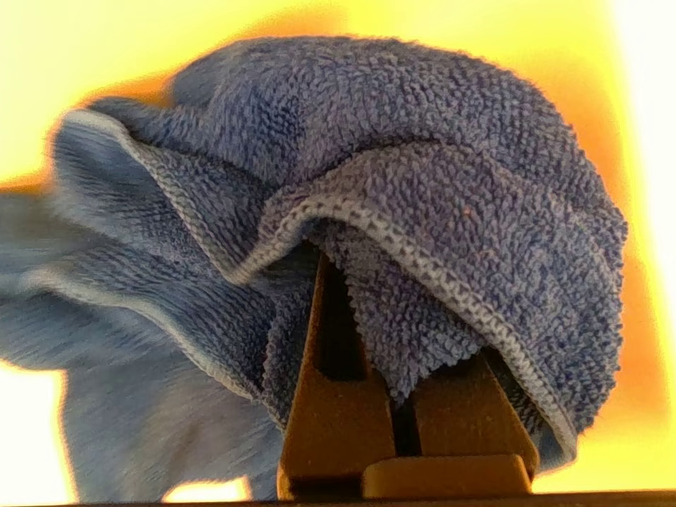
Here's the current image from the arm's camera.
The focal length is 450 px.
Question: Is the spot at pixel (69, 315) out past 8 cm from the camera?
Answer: yes

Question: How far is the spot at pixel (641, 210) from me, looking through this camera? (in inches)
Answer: 6.3 in

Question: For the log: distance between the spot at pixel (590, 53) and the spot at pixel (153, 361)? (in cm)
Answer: 19.9 cm

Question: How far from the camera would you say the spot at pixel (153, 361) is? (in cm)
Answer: 18.2 cm

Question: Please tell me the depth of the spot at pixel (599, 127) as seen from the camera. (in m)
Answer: 0.158 m

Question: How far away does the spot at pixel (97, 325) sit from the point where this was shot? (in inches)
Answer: 7.1 in

